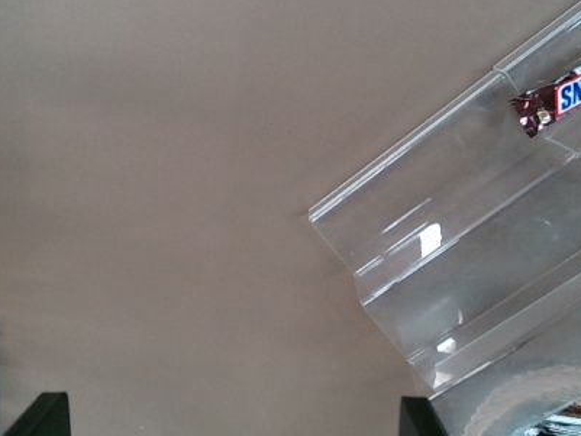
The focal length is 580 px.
real distance pixel (64, 167) to pixel (542, 44) ... 47.7 cm.
est. distance pixel (577, 175) to pixel (261, 383) ... 40.0 cm.
line length pixel (278, 109) to pixel (335, 312) ... 22.7 cm.
closer to viewer pixel (335, 312) vs pixel (542, 44) ... Pixel (542, 44).
larger camera distance pixel (383, 22) or pixel (261, 383) ... Pixel (261, 383).
